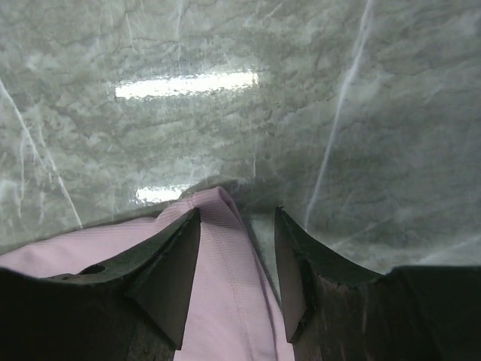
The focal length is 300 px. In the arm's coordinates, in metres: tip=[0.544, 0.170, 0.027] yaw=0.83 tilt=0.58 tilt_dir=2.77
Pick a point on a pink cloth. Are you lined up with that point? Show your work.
Pink cloth: pixel (234, 323)
Going straight down, the gripper lands at: (238, 211)
Offset right in the image ≈ -0.004 m
Offset up in the image ≈ -0.076 m
Image right, in the arm's axes = (cos(yaw), sin(yaw)) = (cos(0.83), sin(0.83)) = (0.675, 0.738)
Image up, in the arm's axes = (-sin(yaw), cos(yaw)) = (-0.738, 0.675)
Move = offset right · image right + offset up · image up = -0.004 · (0.675, 0.738) + (-0.076) · (-0.738, 0.675) = (0.053, -0.054) m
New position = tip + move = (0.544, 0.170) + (0.053, -0.054) = (0.597, 0.116) m
Distance to move = √(0.053² + (-0.054)²) = 0.076 m
Lined up (within 0.02 m)? 0.076 ≥ 0.02, so no
